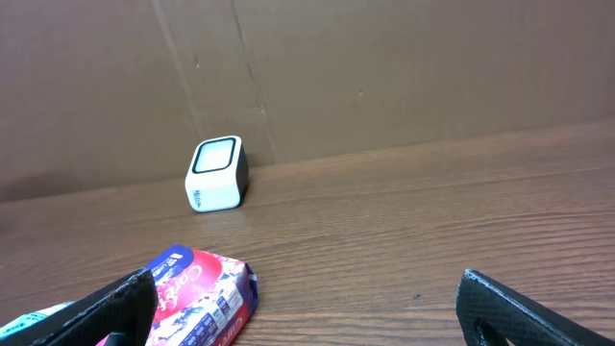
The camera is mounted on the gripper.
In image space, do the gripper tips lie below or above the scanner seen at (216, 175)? Below.
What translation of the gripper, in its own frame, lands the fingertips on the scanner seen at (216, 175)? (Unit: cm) Left 14.6 centimetres, down 14.5 centimetres and forward 38.7 centimetres.
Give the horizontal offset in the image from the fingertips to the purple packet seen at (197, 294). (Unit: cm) Left 9.7 centimetres.
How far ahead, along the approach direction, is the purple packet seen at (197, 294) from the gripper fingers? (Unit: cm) 13.5 centimetres.
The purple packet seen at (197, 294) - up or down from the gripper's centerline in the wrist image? Down.
